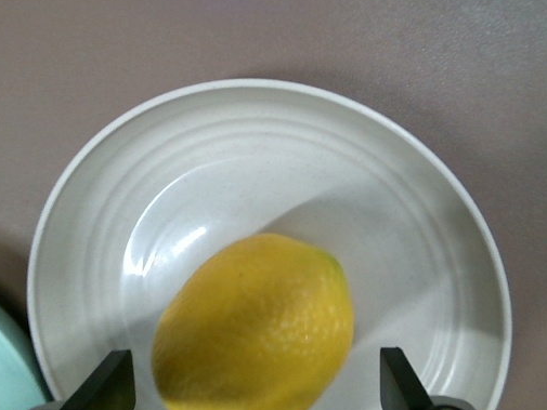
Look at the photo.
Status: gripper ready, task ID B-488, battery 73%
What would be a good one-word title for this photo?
Lemon
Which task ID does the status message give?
B-488
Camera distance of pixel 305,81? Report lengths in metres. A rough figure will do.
0.17
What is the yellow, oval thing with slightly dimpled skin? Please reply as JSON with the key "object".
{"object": "lemon"}
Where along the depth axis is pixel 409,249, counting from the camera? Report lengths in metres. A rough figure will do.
0.17
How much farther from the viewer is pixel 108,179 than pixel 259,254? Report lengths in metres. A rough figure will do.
0.04
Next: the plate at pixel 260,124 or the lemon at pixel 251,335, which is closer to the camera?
lemon
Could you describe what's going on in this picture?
A yellow lemon sits in a shallow, off-white round dish on a plain brownish-grey surface. Two dark gripper fingers reach in from the bottom edge, one on each side of the fruit. Part of a pale turquoise object shows in the lower left corner.
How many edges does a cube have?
12 edges
